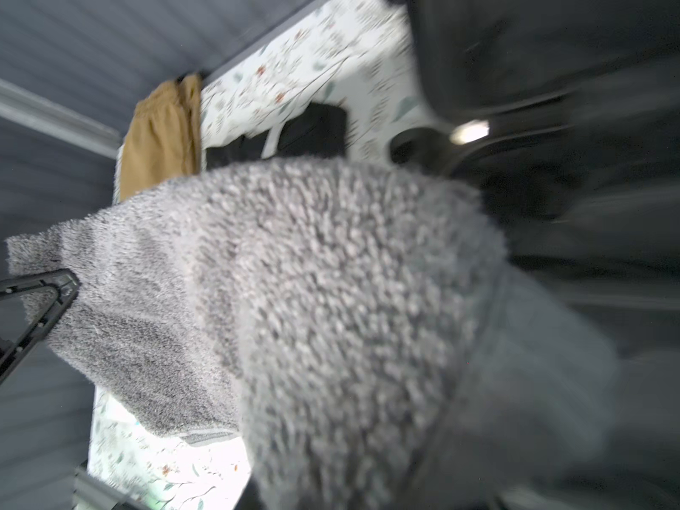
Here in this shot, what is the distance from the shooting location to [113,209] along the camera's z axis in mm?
162

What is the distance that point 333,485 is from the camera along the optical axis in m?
0.059

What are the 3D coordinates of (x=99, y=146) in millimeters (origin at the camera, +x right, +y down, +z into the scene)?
(-623, -263, 682)

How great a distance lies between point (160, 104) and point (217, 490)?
0.636 m

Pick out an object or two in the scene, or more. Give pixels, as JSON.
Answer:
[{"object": "towel", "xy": [319, 310]}]

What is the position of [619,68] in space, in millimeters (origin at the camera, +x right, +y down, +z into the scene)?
(145, -92, 161)

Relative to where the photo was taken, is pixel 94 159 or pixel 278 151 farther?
pixel 94 159

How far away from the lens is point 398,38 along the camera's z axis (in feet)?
1.154

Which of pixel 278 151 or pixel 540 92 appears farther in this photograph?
pixel 278 151

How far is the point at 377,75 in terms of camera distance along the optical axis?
0.359 m

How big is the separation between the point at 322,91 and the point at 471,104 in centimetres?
26.2

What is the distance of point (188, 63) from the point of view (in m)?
0.538

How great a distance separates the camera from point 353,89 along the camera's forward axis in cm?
37.4

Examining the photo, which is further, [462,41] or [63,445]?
[63,445]

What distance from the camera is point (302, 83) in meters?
0.417

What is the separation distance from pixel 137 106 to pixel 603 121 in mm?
761

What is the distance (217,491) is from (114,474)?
0.985 feet

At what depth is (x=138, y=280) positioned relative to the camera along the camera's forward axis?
166 millimetres
